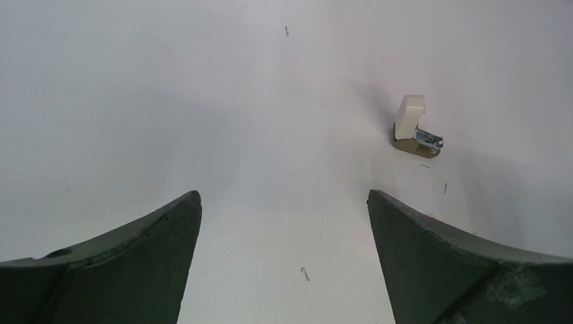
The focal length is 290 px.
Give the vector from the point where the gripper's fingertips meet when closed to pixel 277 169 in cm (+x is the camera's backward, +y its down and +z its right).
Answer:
(-12.0, -1.2, -0.9)

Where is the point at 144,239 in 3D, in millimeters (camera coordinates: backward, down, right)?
(-90, 23, -45)

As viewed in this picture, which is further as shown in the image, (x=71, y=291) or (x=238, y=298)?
(x=238, y=298)

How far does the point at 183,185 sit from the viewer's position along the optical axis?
0.239m

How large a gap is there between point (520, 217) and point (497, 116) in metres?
0.138

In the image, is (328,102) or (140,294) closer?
(140,294)

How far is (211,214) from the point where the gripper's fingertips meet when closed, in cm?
11.2

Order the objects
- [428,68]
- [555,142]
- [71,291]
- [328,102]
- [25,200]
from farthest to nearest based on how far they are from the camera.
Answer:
[555,142], [428,68], [328,102], [25,200], [71,291]

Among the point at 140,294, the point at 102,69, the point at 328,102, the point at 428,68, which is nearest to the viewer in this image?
the point at 140,294

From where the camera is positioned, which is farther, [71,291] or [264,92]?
[264,92]

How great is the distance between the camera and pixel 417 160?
1.074 ft

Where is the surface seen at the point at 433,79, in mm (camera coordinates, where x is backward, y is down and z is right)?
(-376, -111, 188)

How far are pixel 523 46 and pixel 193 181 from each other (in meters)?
0.556

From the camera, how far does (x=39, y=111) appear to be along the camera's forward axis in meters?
0.220

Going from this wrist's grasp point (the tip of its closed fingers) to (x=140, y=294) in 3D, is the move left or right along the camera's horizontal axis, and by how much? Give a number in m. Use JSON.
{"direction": "left", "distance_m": 0.043}

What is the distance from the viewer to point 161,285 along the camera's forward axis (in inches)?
4.00

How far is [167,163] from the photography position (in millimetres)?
240

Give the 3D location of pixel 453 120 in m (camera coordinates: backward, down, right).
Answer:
(-0.366, -0.056, 0.208)

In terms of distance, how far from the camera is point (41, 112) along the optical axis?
0.723ft

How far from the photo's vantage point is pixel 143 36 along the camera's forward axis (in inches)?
10.45

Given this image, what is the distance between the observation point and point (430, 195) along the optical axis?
31.9cm

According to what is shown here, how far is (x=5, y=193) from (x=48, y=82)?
9.0 centimetres

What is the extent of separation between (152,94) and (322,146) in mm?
164

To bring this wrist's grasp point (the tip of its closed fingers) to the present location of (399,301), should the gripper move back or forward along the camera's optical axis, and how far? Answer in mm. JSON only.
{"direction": "back", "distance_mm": 40}

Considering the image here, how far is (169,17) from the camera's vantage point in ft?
0.918

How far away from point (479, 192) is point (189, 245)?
0.346 meters

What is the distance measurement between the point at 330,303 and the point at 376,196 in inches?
5.96
